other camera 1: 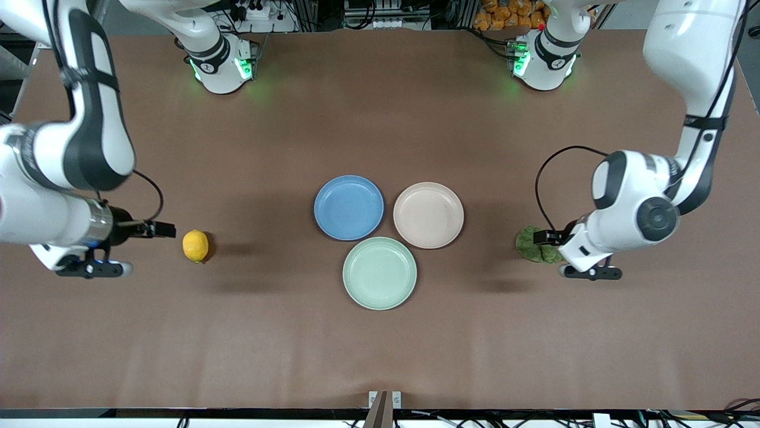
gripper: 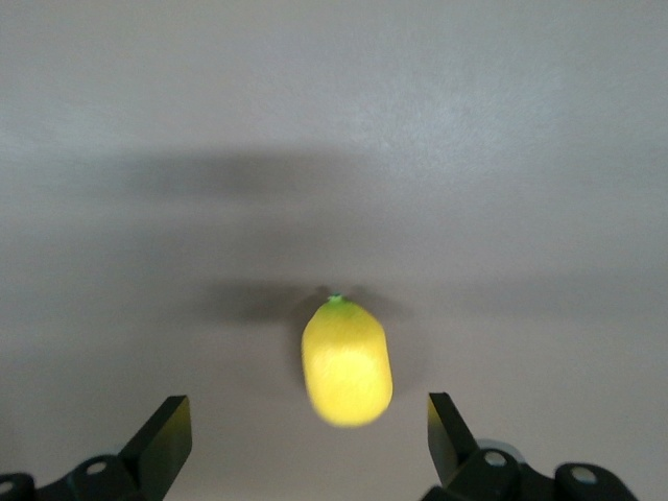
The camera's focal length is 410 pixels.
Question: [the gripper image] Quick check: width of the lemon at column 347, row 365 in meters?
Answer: 0.056

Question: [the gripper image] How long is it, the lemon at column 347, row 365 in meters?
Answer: 0.086

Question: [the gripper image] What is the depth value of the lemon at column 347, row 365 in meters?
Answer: 0.245

